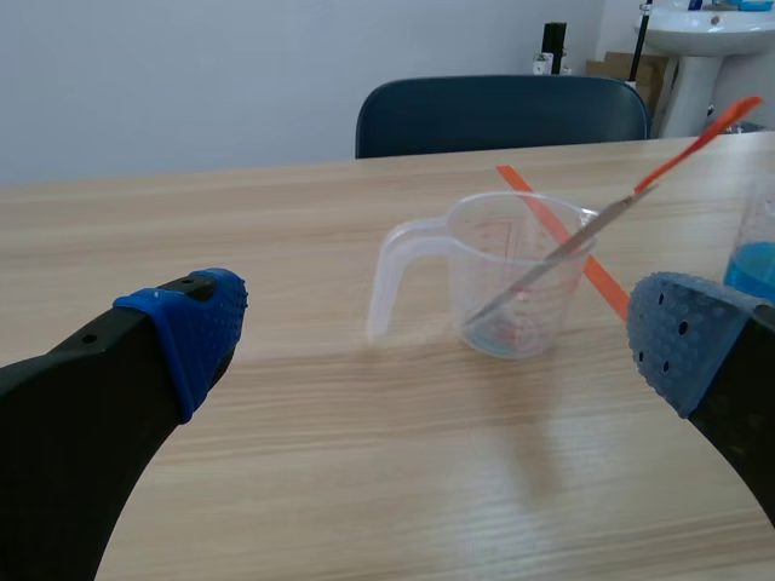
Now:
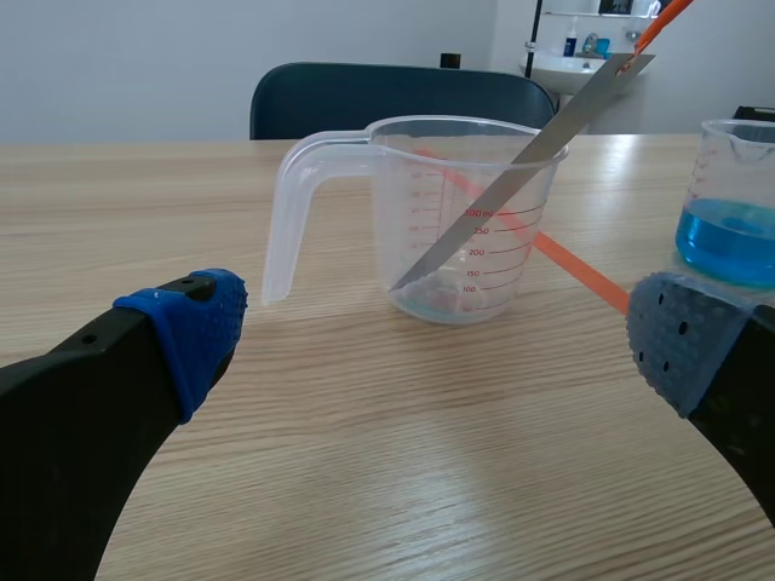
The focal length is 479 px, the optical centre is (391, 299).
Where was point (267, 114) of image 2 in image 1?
[370, 133]
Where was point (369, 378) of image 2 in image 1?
[440, 399]
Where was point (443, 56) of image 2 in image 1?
[547, 26]
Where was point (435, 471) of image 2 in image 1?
[478, 472]
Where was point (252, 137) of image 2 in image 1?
[357, 155]
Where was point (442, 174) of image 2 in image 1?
[494, 263]
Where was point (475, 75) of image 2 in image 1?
[566, 81]
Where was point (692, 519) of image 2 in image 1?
[656, 525]
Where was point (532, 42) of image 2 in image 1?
[647, 5]
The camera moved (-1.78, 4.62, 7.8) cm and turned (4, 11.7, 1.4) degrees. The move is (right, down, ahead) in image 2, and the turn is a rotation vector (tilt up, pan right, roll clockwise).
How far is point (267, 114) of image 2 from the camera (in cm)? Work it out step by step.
Match in image 1: (370, 133)
Lens distortion: small
With the camera's turn undone = (370, 133) rotated by (-4, -11.7, -1.4) degrees = (267, 167)
Parallax in y = 167 - 114 = 53 px
Pixels from centre = 167 - 299 = -132 px
Depth = (focal length · move down - pixels from centre · move ahead) / parallax = (479 · 4.62 - (-132) · 7.8) / 53 = (2212.98 - (-1029.6)) / 53 = 3242.58 / 53 = 61.2 cm
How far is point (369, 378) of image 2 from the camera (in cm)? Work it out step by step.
Match in image 1: (440, 399)
Lens distortion: small
With the camera's turn undone = (440, 399) rotated by (-4, -11.7, -1.4) degrees = (345, 434)
Parallax in y = 434 - 378 = 56 px
Pixels from centre = 434 - 299 = 135 px
Depth = (focal length · move down - pixels from centre · move ahead) / parallax = (479 · 4.62 - 135 · 7.8) / 56 = (2212.98 - 1053) / 56 = 1159.98 / 56 = 20.7 cm
